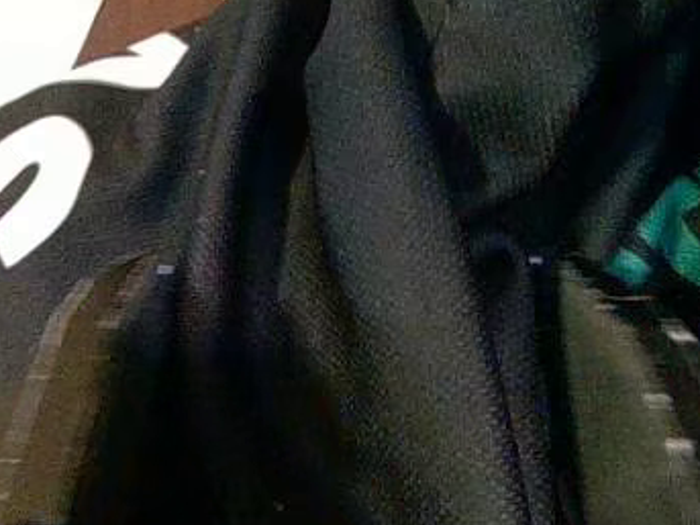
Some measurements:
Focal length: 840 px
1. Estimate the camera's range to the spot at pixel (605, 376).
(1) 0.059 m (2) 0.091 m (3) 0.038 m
(2) 0.091 m
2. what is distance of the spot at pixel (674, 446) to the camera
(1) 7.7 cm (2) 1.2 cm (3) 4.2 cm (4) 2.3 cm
(1) 7.7 cm
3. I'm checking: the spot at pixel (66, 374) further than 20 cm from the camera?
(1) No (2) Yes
(1) No
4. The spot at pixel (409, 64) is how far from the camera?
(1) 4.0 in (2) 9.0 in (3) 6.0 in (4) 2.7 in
(1) 4.0 in
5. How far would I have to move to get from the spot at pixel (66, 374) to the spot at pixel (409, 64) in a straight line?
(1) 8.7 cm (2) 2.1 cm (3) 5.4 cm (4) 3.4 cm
(3) 5.4 cm
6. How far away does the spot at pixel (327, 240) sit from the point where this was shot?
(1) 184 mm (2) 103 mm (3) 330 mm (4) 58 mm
(2) 103 mm
